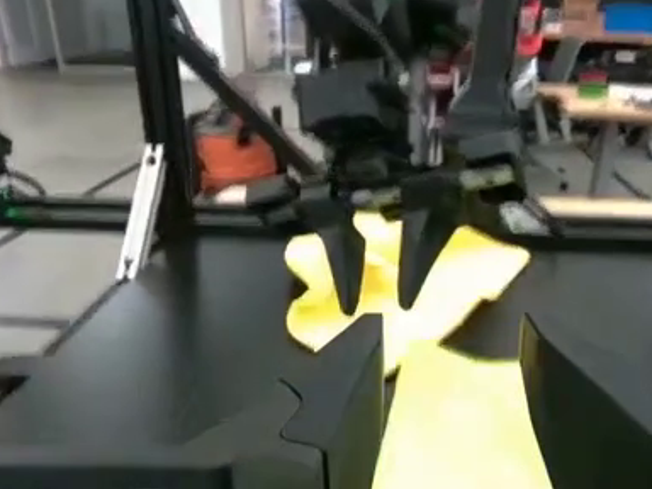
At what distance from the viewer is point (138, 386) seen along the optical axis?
1.362ft

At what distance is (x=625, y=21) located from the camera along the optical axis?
369.5 centimetres

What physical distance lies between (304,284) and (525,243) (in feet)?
0.858

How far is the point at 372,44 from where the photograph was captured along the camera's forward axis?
0.336m

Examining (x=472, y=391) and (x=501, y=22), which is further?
(x=501, y=22)

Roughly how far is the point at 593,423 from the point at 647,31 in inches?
180.48

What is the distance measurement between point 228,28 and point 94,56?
1.260 m

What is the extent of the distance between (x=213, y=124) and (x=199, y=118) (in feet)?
0.359

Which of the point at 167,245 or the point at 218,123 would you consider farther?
the point at 218,123

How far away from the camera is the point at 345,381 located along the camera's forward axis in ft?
0.245

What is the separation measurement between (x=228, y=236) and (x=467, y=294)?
0.299 meters

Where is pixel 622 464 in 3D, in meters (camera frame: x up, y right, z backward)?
(-0.027, 0.036, -0.063)

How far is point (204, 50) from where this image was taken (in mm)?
590

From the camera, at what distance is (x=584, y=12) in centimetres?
358.2

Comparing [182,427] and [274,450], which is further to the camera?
[182,427]

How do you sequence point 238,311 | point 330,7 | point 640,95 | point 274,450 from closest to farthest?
point 274,450 → point 330,7 → point 238,311 → point 640,95

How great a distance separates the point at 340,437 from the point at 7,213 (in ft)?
2.460

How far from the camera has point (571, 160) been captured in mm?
3238

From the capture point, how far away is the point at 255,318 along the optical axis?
19.42 inches

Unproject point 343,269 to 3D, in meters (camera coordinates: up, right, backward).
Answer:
(-0.015, 0.012, -0.338)

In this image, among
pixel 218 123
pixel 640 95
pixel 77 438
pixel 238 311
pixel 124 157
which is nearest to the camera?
pixel 77 438

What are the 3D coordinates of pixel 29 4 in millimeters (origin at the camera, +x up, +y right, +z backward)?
(2025, -2468, -4937)

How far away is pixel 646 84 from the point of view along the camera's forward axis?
2.660 meters
